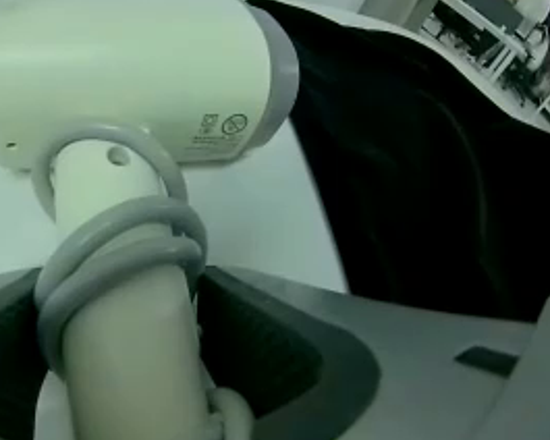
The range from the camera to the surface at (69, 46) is 7.0 centimetres.
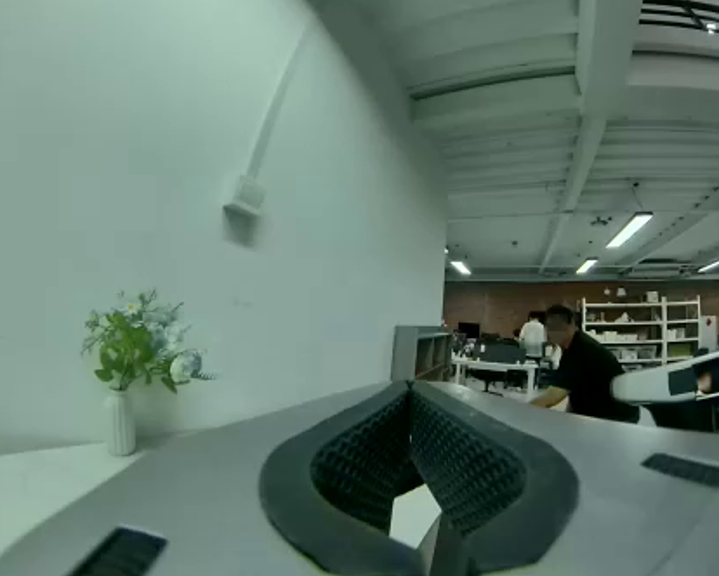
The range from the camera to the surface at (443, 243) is 236.4 centimetres.
